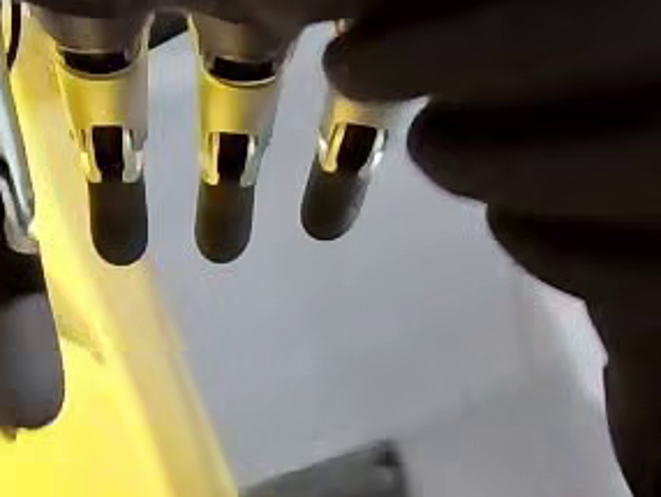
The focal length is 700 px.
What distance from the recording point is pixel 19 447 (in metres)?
0.13

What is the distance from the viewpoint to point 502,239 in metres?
0.09

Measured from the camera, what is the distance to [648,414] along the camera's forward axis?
0.10 metres

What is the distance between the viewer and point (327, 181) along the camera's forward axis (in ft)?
0.46

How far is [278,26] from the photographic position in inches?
3.39

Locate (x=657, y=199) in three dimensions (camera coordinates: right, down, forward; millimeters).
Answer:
(30, -4, 69)

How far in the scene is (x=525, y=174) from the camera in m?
0.07

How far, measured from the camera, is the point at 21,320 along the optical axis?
0.12 m

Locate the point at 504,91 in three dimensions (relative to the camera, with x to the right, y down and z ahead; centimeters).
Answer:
(1.6, -1.4, 6.8)

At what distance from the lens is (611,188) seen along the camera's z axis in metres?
0.07

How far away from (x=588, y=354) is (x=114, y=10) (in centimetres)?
66.1

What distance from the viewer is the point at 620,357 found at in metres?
0.09

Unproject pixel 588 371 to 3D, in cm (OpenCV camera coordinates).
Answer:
(23.6, 11.6, 66.4)
